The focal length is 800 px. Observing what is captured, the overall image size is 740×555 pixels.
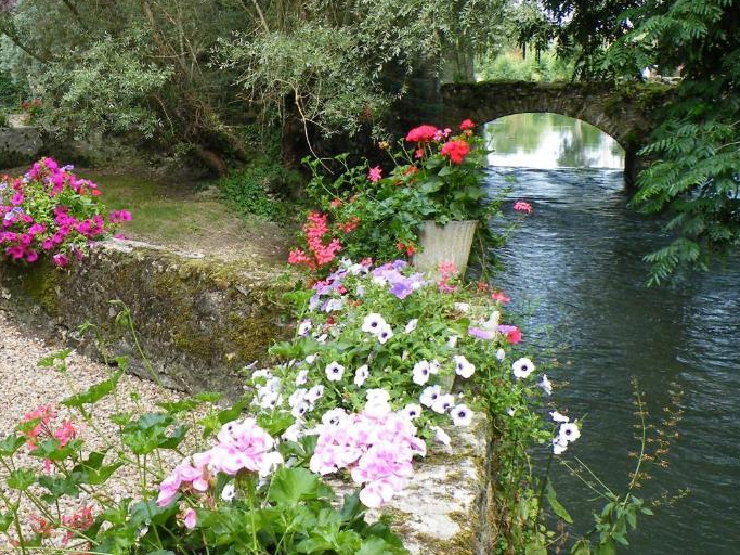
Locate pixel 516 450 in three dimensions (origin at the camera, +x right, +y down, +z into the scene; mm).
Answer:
(650, 774, 3716)

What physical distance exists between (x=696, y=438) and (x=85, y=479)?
19.3ft

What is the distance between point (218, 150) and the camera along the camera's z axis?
542 inches

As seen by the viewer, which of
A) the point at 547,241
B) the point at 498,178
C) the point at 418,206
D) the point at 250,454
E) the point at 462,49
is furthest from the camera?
the point at 498,178

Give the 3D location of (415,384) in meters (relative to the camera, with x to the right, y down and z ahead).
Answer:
(0.17, 0.40, 3.08)

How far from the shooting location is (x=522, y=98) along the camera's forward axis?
18.3m

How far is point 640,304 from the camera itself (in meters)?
10.3

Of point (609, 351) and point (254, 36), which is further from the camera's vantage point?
point (254, 36)

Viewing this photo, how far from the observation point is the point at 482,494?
2958 millimetres

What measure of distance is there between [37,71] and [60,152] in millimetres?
1834

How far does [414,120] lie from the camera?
16.2 meters

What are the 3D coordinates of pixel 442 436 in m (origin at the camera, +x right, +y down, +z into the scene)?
(0.24, 0.52, 2.71)

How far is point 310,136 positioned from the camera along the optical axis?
12934 millimetres

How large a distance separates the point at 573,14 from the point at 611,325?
383cm

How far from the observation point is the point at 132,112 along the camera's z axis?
36.9 ft

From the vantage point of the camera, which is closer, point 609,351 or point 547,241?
point 609,351

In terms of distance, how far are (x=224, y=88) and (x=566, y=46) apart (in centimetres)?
567

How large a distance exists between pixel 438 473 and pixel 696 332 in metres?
7.43

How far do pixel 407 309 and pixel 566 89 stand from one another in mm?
15809

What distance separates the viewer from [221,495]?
1.79 metres

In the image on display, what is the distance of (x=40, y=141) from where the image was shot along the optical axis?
1445 centimetres

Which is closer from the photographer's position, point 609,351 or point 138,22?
point 609,351

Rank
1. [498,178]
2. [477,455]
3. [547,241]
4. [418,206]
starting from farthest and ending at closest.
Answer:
[498,178]
[547,241]
[418,206]
[477,455]
